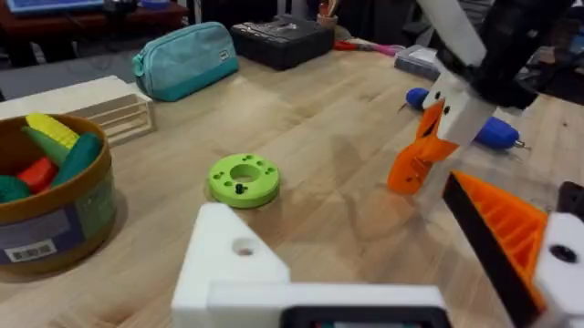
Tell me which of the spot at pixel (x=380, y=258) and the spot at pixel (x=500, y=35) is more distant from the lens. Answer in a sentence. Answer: The spot at pixel (x=380, y=258) is further away.
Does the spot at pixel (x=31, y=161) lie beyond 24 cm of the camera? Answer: yes
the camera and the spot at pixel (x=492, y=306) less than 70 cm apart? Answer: yes
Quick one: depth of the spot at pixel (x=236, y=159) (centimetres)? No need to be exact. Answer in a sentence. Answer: The camera is 44 cm from the spot at pixel (x=236, y=159).
